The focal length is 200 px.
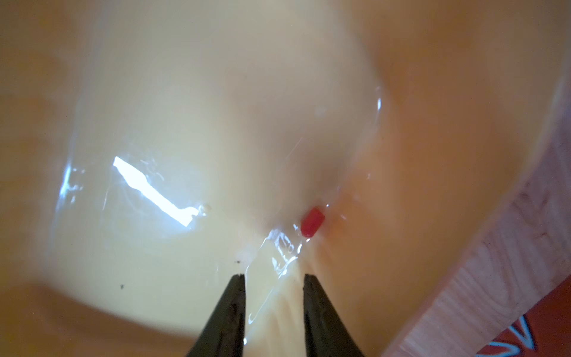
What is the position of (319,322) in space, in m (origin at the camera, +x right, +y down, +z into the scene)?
(0.013, 0.046, 0.067)

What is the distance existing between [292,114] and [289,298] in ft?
0.375

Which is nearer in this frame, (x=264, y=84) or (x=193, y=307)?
(x=264, y=84)

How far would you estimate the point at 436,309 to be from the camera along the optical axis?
196 mm

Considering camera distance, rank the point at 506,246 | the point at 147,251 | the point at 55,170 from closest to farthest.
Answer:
the point at 55,170, the point at 147,251, the point at 506,246

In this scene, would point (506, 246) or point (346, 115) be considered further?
point (506, 246)

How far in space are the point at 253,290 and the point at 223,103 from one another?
0.114 metres

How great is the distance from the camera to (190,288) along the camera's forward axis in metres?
0.127

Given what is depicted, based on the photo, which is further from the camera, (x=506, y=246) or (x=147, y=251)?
(x=506, y=246)

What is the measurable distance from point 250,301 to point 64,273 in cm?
10.7

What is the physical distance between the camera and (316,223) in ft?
0.414

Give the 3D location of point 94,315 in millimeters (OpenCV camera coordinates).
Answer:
(-112, 79, 120)

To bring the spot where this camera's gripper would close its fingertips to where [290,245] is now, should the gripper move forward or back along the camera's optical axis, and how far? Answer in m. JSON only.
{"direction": "forward", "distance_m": 0.036}

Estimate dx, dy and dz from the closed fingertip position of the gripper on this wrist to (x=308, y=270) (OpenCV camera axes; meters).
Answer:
(0.018, 0.009, 0.039)

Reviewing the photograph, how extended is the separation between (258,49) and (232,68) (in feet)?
0.048

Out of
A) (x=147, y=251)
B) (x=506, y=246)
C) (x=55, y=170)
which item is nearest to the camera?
(x=55, y=170)

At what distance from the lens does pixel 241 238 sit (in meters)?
0.123

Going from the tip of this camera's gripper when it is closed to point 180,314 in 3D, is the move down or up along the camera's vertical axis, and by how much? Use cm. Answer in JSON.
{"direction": "down", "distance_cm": 3.5}

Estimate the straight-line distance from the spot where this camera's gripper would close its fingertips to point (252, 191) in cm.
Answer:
4.9

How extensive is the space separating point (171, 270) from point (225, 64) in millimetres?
112

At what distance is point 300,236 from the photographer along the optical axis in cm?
13.1

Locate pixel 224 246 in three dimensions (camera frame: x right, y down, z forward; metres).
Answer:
(-0.033, 0.041, 0.122)

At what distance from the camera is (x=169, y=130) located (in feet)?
0.316

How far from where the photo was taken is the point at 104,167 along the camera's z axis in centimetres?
9.6

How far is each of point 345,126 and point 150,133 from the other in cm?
9.9

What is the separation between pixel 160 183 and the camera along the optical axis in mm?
103

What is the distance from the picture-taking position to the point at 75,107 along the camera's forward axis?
0.086 metres
